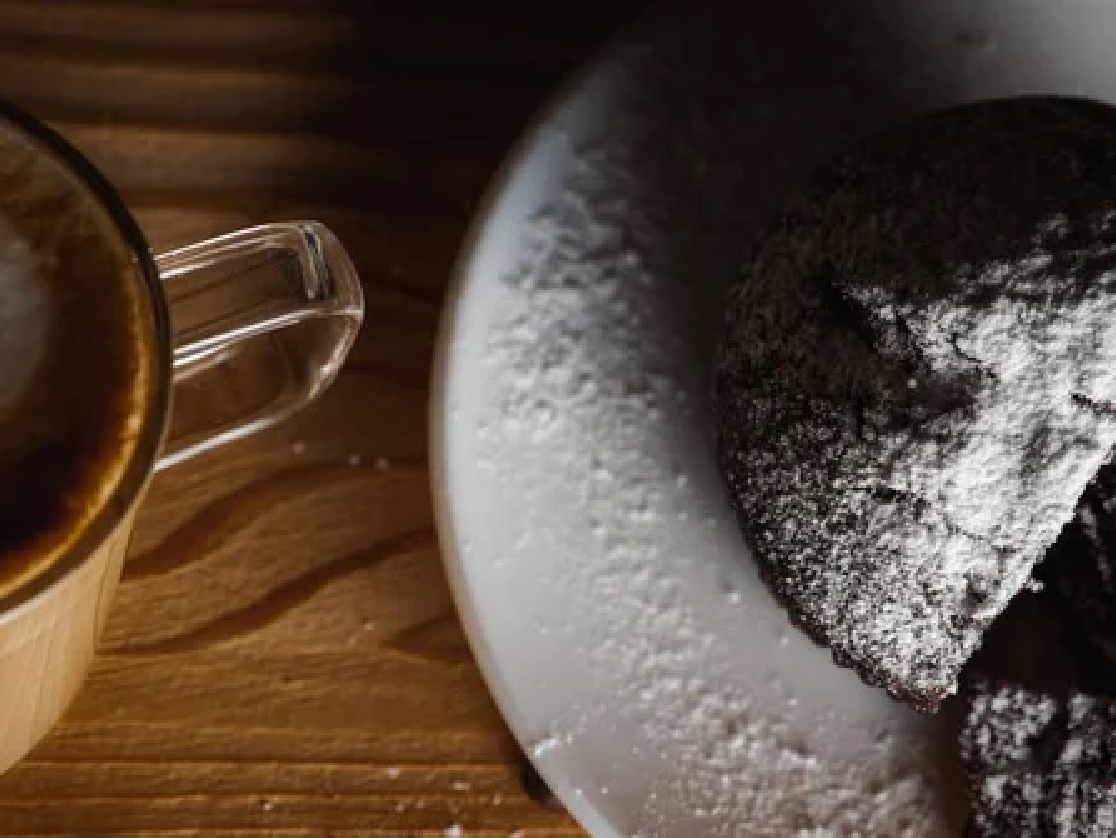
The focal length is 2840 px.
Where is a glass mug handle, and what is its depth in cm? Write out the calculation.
Pixel: (258, 318)
Edge pixels: (163, 469), (316, 223)
Size in pixels = √((316 - 163)² + (469 - 223)²) = 290 px
Real size ≈ 3.2 cm
Distance from the camera = focal length × real size / size in pixels = 2840 × 3.2 / 290 = 31.3 cm
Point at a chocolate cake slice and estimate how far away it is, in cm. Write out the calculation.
Pixel: (954, 368)
Edge pixels: (804, 624), (1109, 108)
Size in pixels = √((1109 - 804)² + (624 - 108)²) = 599 px
Real size ≈ 6.8 cm
Distance from the camera = focal length × real size / size in pixels = 2840 × 6.8 / 599 = 32.2 cm
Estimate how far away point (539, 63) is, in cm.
36.7
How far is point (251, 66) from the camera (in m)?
0.361
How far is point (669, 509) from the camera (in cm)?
35.4
